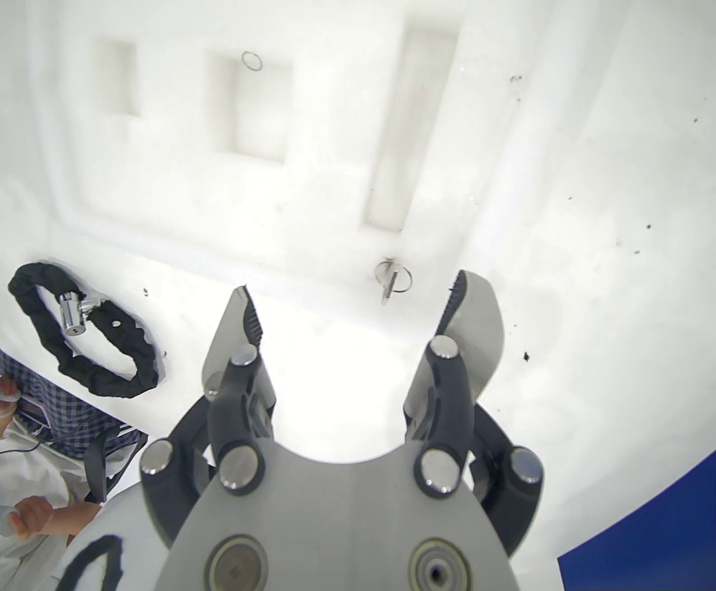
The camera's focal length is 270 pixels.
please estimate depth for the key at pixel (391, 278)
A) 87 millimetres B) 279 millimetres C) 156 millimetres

C

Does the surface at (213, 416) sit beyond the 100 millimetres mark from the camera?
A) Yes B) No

B

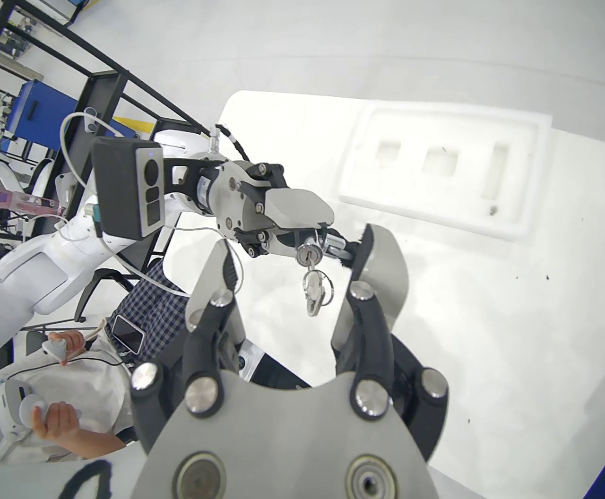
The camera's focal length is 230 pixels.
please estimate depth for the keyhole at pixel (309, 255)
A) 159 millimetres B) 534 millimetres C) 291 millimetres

A

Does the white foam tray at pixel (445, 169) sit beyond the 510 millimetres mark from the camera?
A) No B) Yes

A

